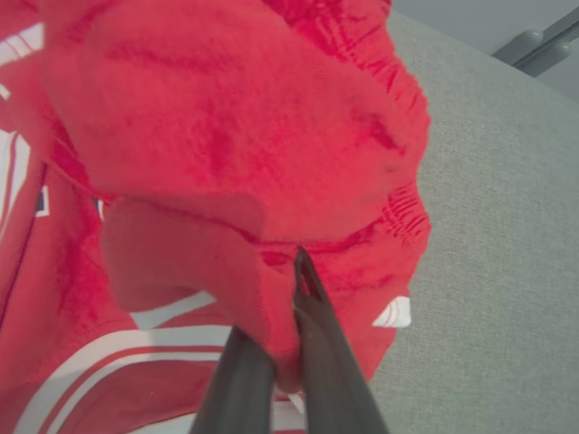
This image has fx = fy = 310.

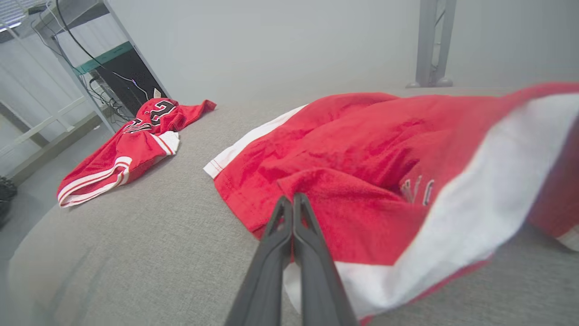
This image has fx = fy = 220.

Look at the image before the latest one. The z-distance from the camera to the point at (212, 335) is 12.8 cm.
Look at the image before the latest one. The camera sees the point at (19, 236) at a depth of 10.1 cm.
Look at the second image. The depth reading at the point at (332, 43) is 58.9 cm.
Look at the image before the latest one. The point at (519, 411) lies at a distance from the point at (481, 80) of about 25.2 cm.
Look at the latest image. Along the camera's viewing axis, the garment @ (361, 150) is 16.8 cm out.
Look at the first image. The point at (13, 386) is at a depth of 10.9 cm.
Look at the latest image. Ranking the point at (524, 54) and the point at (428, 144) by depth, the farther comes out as the point at (524, 54).
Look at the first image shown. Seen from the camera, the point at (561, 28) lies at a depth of 46.5 cm.
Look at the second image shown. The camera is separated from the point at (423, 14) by 48.1 cm.
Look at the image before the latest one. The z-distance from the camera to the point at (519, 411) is 19.1 cm.
